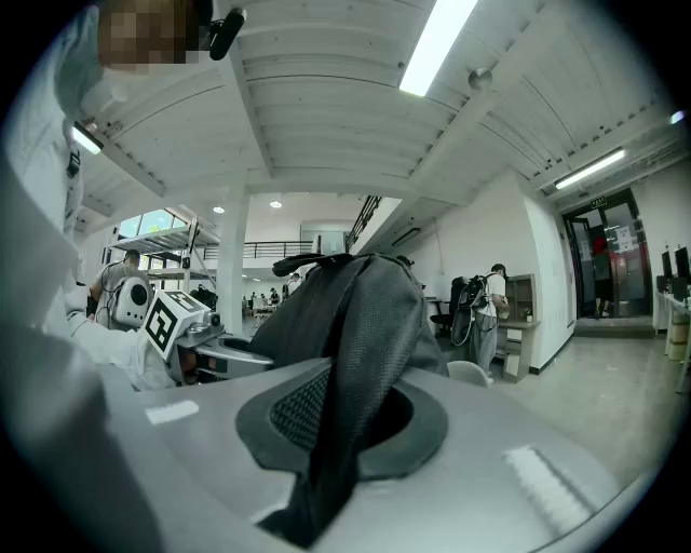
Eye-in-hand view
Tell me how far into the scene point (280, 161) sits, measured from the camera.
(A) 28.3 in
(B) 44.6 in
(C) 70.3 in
C
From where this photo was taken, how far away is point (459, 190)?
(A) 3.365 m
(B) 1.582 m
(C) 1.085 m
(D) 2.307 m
D
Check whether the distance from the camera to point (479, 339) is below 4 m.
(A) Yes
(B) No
A
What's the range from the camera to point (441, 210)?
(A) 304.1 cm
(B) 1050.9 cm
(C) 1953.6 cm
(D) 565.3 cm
A
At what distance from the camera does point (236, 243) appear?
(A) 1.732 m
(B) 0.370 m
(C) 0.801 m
A
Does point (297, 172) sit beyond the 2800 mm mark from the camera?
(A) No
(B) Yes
A
